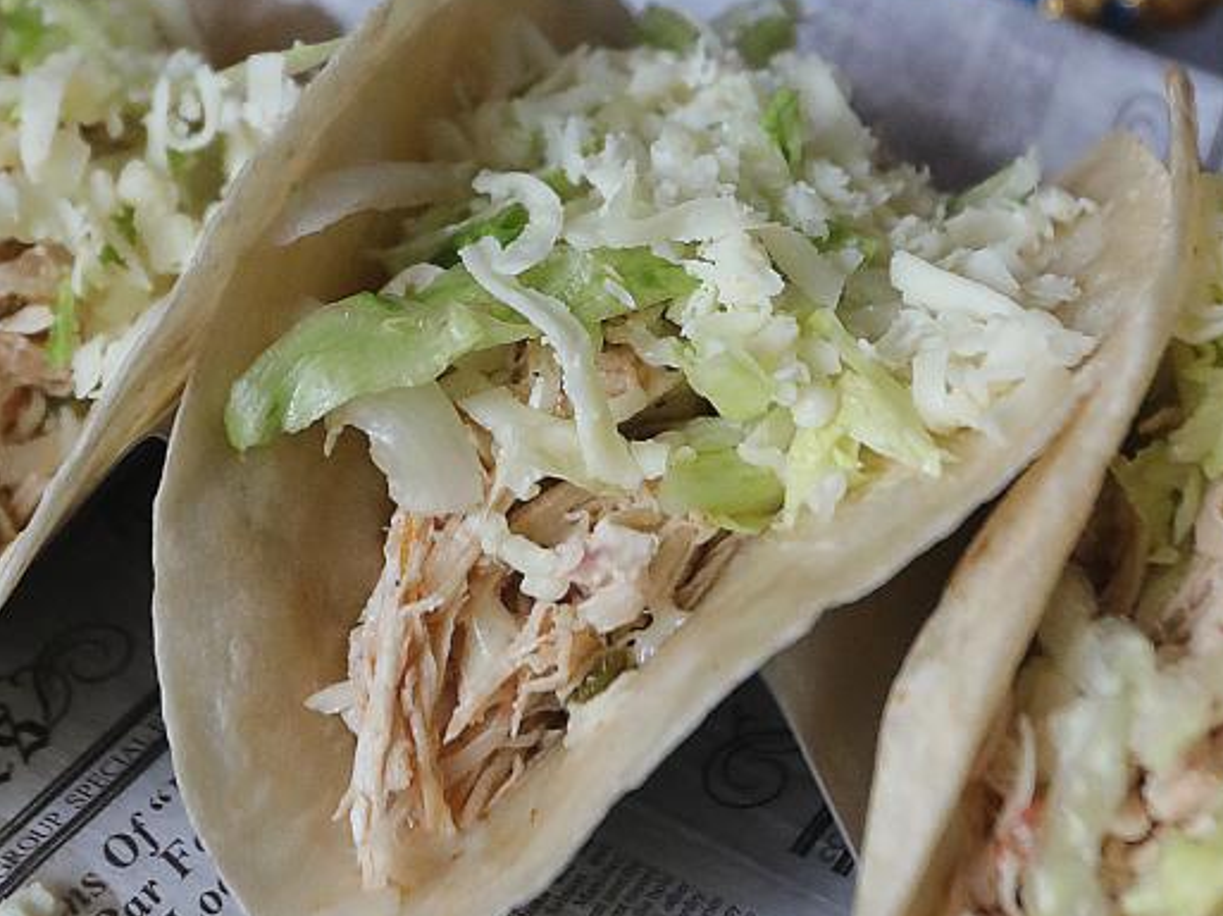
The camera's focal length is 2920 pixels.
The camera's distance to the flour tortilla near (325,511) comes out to 37 cm.
